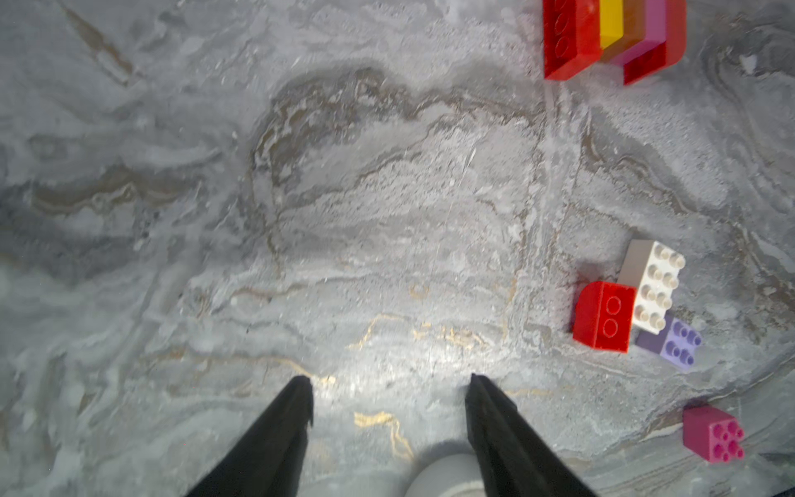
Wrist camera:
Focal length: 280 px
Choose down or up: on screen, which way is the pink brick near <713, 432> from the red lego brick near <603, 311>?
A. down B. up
A.
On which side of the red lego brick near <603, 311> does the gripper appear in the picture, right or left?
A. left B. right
A.
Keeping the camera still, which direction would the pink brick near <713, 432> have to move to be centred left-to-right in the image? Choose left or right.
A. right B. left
B.
